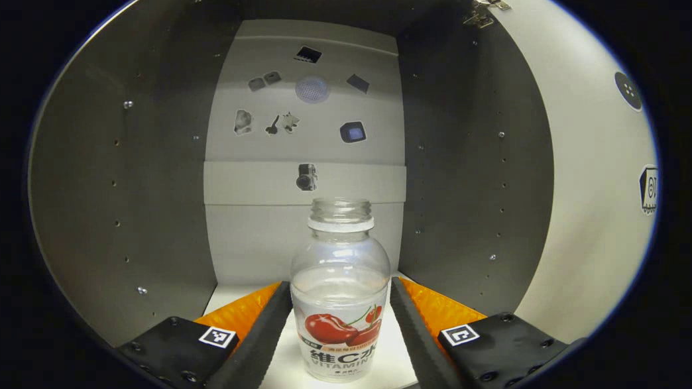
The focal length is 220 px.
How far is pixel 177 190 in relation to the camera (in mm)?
211

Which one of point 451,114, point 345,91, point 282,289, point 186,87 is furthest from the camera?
point 345,91

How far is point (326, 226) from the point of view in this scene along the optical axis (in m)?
0.120

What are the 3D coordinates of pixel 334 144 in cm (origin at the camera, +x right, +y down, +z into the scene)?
(-2.0, -9.6, 35.8)

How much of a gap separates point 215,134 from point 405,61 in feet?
1.348

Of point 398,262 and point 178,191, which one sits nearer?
point 178,191

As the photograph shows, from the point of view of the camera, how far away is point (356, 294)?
0.108m

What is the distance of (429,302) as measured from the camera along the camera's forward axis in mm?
109

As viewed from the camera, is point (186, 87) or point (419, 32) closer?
point (186, 87)

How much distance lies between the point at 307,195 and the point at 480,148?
270mm

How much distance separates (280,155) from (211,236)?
7.68 inches

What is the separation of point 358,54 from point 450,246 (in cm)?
44.6

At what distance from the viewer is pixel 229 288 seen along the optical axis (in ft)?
1.003

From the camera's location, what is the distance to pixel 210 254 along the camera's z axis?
29.9cm

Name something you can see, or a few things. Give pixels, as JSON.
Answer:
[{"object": "open door", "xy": [578, 178]}, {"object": "clear bottle", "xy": [340, 304]}, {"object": "white shelf", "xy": [284, 380]}]

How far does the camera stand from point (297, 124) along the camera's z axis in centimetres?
33.8

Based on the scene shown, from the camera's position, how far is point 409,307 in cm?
10.8

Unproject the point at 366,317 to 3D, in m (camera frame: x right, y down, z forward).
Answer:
(0.013, 0.084, 0.109)
